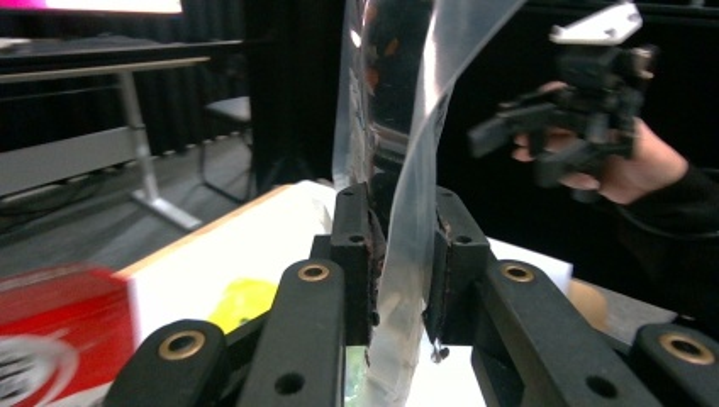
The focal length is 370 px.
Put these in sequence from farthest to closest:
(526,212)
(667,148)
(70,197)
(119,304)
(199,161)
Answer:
1. (199,161)
2. (70,197)
3. (526,212)
4. (667,148)
5. (119,304)

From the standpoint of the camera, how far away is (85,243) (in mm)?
1524

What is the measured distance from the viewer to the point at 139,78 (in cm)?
196.8

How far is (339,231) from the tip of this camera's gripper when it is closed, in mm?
33

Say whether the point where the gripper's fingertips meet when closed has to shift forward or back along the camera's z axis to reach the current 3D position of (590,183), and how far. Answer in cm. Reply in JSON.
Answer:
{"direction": "forward", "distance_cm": 23.6}

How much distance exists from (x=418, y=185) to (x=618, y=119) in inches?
12.10

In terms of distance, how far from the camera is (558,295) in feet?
0.21

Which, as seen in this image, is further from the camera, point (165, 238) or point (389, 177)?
point (165, 238)

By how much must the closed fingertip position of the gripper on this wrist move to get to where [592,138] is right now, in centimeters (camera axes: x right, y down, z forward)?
(17.8, -6.1, 18.1)

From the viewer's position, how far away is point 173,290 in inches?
17.87

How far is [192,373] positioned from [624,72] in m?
0.36

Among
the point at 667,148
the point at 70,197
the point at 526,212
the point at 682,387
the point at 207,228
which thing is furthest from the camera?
the point at 70,197

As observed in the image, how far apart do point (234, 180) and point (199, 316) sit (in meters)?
1.74

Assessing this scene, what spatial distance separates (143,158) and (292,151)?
30.24 inches

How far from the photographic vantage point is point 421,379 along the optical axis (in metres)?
0.37

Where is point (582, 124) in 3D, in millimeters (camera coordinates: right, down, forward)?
(190, -68, 312)

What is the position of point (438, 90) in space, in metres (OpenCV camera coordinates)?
(0.016, -0.023, 0.073)

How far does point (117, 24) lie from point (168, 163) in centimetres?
76.8

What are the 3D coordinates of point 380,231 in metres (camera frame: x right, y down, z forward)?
(0.005, 0.007, 0.093)

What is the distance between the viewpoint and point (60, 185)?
191.4 cm

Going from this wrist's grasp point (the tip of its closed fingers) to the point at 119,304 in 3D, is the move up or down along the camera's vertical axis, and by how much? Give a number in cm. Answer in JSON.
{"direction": "down", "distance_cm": 5.3}

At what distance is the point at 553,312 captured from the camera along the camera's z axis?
6.1 centimetres

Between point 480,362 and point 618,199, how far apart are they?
372 mm

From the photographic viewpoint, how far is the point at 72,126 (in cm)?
173.3

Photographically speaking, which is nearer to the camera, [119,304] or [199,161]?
[119,304]

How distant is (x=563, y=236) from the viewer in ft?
2.79

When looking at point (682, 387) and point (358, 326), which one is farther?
point (358, 326)
